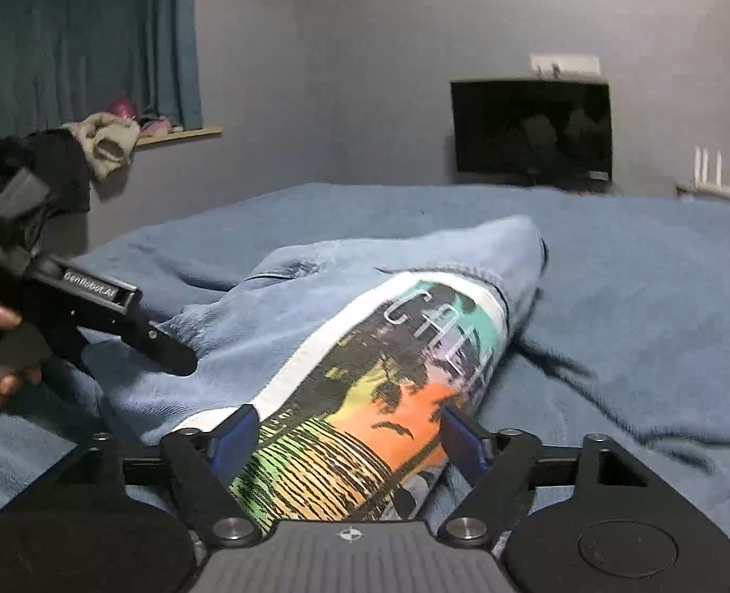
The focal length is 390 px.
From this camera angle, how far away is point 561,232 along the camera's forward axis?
0.66m

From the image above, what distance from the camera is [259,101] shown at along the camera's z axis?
2399 mm

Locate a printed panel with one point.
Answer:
(375, 399)

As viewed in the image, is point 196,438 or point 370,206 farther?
point 370,206

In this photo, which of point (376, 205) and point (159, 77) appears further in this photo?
point (159, 77)

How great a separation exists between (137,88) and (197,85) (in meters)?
0.53

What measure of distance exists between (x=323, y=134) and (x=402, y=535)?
2939 mm

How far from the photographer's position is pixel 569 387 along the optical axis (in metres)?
0.29

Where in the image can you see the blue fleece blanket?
[640, 287]

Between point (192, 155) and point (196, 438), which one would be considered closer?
point (196, 438)

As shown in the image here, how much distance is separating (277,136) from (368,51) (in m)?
0.86

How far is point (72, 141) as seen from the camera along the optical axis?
1.48 metres

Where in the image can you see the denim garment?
(326, 313)

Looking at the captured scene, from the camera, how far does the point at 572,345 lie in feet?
1.13

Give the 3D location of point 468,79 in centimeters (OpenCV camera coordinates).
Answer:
(59.1, -121.7, 193.5)

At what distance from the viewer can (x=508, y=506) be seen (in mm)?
61

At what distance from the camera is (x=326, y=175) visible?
2833 millimetres

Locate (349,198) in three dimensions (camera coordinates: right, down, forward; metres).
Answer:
(-0.041, -0.272, 1.074)

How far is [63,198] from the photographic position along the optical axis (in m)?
1.45

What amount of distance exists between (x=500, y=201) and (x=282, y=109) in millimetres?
2163
